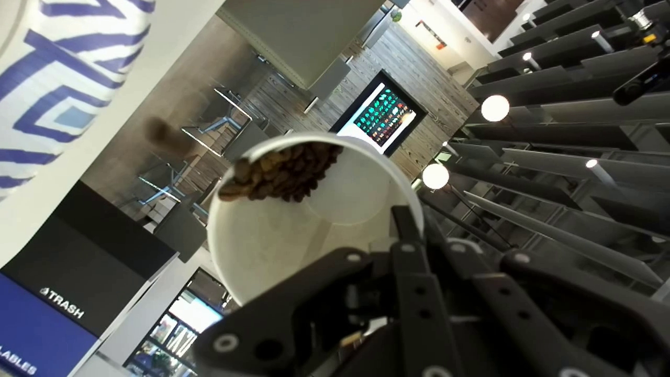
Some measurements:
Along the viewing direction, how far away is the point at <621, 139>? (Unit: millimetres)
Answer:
It's about 2792 mm away.
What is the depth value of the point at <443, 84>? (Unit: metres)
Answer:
It's roughly 4.771 m from the lens.
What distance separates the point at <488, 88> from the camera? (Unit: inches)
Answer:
Looks like 189.6 in.
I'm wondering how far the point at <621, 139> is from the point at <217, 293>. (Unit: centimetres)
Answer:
They're about 411.7 cm apart.
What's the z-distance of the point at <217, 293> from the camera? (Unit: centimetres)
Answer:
Depth: 441.8 cm.
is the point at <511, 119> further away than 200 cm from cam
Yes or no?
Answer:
Yes
